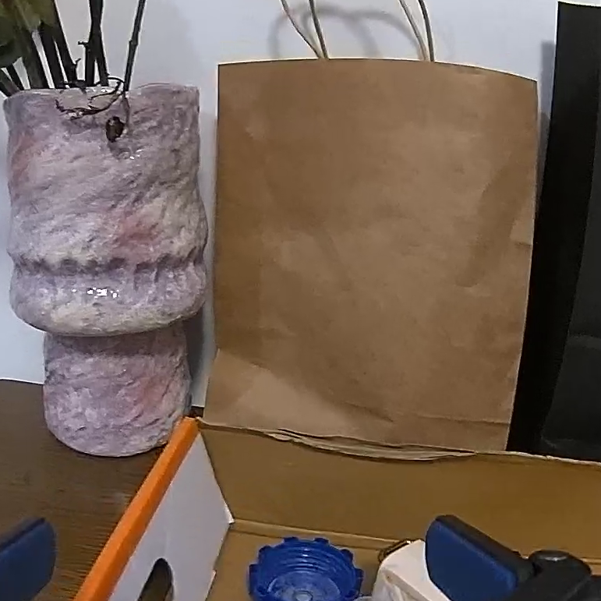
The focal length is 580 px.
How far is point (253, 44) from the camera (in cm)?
36.3
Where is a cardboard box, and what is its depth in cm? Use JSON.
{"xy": [225, 492], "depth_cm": 31.7}
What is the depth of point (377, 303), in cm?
34.5
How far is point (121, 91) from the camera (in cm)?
28.4
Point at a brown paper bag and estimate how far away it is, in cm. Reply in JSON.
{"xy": [376, 214], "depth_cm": 33.2}
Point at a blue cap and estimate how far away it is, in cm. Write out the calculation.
Position in the image: (307, 580)
Opposite edges: (248, 569), (360, 589)
Size in the image = sqrt((360 - 248)**2 + (589 - 569)**2) = 114 px
Physical size ~ 5.4 cm
Depth = focal length * physical size / size in the image = 580 * 5.4 / 114 = 27.5 cm
